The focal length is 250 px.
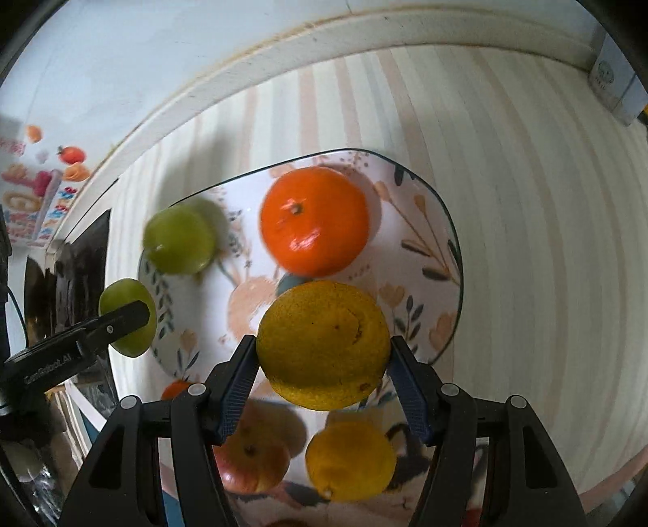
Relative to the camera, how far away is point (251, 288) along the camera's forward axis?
182mm

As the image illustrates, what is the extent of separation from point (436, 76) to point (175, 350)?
0.341 metres

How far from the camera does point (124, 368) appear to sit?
0.263 meters

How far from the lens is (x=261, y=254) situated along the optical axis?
181 millimetres

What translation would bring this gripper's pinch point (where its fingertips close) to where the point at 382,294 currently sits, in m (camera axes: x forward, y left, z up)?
(0.019, -0.035, 0.025)

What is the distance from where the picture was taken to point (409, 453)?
14.0 cm

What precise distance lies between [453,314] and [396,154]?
116 mm

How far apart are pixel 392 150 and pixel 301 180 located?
0.083 m

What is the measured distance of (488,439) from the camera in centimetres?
12.1

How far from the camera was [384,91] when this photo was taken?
0.164m

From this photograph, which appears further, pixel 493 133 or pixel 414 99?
pixel 414 99

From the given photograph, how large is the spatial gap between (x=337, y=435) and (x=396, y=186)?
0.494 feet

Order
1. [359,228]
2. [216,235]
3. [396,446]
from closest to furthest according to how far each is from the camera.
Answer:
[359,228] < [396,446] < [216,235]

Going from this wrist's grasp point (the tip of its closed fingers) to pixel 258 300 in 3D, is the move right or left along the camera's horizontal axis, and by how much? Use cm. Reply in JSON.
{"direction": "left", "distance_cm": 4.8}

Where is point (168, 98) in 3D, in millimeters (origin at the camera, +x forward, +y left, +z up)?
(204, 188, 216)

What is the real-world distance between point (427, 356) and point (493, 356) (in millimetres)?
56

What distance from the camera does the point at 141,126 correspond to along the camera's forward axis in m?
0.229

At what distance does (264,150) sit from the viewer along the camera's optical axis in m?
0.197

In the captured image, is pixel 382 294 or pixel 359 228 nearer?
pixel 359 228

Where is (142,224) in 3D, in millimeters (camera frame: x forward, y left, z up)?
(257, 231, 66)

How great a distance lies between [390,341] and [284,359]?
4.5cm

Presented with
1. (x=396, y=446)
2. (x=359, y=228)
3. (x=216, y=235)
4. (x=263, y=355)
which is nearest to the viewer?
(x=263, y=355)

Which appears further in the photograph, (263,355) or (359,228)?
(359,228)

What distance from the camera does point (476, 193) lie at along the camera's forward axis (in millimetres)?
139

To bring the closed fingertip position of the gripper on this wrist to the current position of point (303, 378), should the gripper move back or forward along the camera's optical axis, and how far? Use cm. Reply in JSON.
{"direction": "back", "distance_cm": 3.7}

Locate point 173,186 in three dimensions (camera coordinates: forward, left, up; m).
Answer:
(0.239, 0.171, 0.103)

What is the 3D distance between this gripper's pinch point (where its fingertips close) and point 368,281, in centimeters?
4.9
